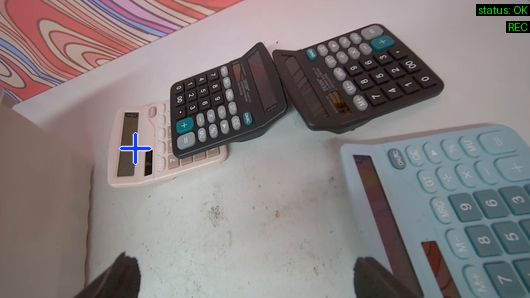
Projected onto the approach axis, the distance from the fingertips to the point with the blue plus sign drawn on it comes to 8 inches.
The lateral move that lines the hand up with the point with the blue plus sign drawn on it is 6 inches left.
